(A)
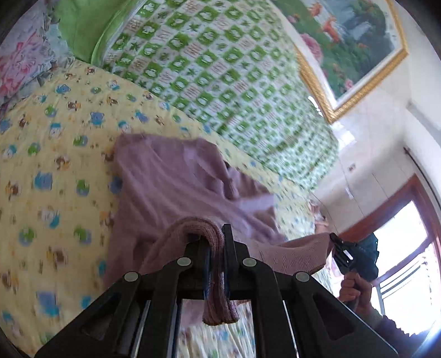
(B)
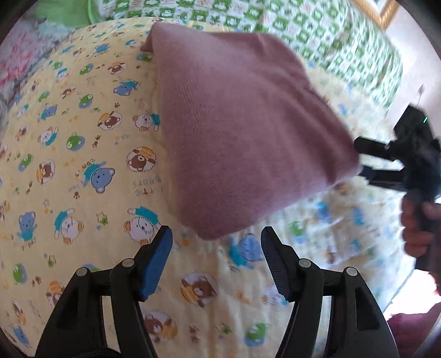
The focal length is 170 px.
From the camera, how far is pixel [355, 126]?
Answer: 12.8 inches
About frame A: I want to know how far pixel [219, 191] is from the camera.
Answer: 15.4 inches
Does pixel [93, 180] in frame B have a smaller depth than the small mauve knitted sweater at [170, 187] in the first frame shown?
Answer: yes
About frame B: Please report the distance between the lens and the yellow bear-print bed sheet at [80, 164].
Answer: 5.2 inches
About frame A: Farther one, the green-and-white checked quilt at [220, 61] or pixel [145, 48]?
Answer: the green-and-white checked quilt at [220, 61]
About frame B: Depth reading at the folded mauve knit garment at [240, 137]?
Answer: 5.0 inches
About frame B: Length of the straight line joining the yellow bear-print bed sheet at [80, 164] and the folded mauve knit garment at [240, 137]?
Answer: 6.2 inches
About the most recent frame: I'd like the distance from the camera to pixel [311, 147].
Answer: 6.1 inches
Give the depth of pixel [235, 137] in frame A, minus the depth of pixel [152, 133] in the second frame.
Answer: 15.4 inches
